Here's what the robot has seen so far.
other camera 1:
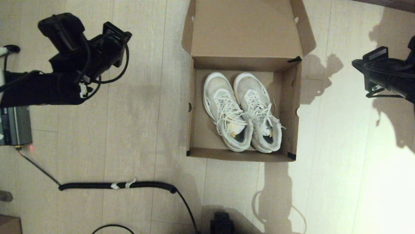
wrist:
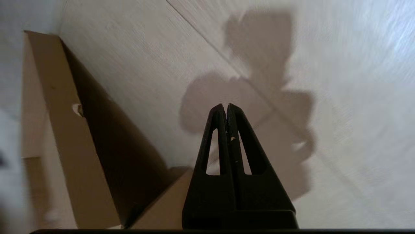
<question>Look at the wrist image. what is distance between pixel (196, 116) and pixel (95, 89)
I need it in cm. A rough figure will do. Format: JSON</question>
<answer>{"estimate_cm": 18}</answer>
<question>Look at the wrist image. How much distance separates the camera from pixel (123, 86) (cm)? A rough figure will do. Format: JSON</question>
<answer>{"estimate_cm": 29}</answer>
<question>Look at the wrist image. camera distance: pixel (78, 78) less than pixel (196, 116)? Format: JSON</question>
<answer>{"estimate": false}</answer>
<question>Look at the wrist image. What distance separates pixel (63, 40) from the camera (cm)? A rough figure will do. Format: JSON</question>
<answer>{"estimate_cm": 31}</answer>
